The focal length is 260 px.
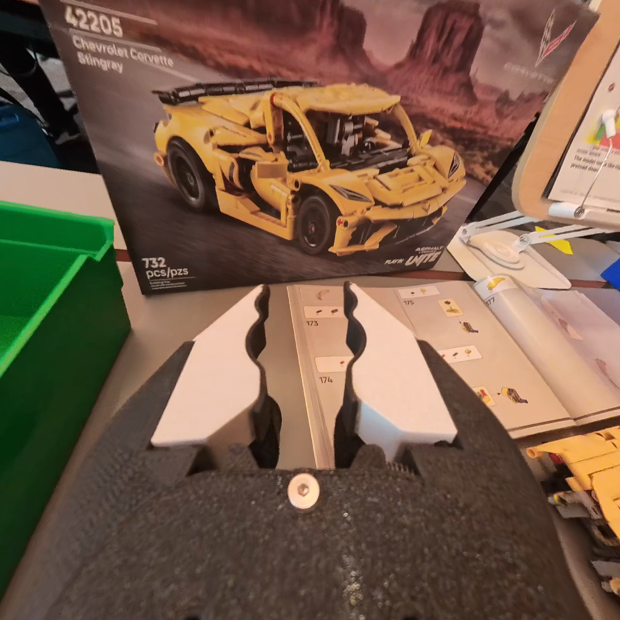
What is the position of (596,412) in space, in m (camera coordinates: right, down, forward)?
(0.277, 0.100, 0.252)

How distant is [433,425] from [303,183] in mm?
215

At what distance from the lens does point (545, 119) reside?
0.257 meters

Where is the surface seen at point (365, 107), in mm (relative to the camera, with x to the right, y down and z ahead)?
(42, -155, 199)

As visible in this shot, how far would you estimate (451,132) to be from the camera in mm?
240

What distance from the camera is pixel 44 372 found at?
12.4cm

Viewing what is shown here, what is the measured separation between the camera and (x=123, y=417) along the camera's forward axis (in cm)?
6.7

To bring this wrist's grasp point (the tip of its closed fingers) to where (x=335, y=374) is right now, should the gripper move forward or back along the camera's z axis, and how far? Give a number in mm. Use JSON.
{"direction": "forward", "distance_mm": 88}

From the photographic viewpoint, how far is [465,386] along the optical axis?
0.076 meters

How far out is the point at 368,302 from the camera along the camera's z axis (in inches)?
4.57

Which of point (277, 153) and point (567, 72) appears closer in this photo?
point (277, 153)

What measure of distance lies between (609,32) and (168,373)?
0.434m

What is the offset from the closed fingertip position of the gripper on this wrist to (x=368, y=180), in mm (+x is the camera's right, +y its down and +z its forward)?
(55, -108, 93)

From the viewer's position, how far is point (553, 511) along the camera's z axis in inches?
8.24

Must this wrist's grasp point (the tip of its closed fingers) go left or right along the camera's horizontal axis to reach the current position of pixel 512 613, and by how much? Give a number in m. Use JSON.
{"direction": "right", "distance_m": 0.029}

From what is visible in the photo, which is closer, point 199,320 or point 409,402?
point 409,402

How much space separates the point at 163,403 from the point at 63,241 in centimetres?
17.4

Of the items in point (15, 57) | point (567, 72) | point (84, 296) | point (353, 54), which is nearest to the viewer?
point (84, 296)

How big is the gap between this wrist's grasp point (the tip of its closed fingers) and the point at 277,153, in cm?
12.0

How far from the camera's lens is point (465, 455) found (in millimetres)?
59

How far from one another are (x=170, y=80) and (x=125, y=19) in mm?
27

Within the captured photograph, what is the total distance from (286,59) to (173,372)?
198mm

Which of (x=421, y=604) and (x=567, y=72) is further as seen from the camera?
(x=567, y=72)

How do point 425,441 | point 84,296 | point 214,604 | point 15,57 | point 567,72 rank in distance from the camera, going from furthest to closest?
1. point 15,57
2. point 567,72
3. point 84,296
4. point 425,441
5. point 214,604

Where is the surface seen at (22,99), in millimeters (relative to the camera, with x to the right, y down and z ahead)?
(-1783, -1305, 1611)

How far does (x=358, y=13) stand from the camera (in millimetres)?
160

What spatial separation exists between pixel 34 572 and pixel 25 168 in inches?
17.53
